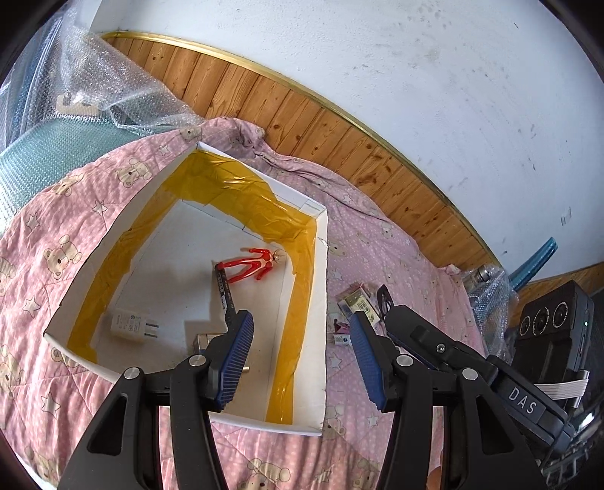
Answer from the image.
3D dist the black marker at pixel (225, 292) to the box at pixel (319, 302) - 11.7 cm.
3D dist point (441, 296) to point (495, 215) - 40.3 cm.
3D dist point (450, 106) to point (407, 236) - 44.6 cm.
